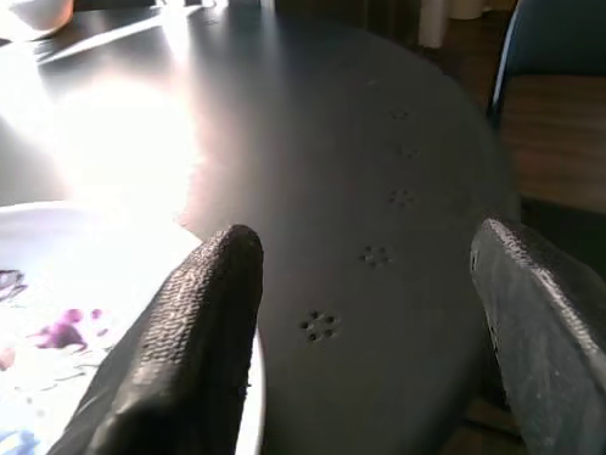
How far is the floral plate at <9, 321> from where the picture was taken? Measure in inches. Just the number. 8
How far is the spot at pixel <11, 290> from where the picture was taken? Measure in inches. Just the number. 9
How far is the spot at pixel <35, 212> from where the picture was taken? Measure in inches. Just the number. 9
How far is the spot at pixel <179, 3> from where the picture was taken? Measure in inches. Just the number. 30
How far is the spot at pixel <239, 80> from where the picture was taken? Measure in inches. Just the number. 18
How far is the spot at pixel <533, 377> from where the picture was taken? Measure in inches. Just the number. 3
